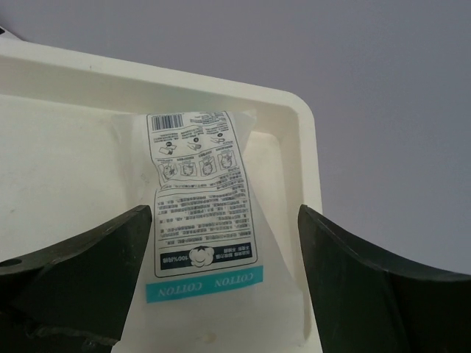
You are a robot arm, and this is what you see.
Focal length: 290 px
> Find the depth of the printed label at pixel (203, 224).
Around 147 millimetres.
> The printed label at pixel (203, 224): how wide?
Around 50 millimetres.
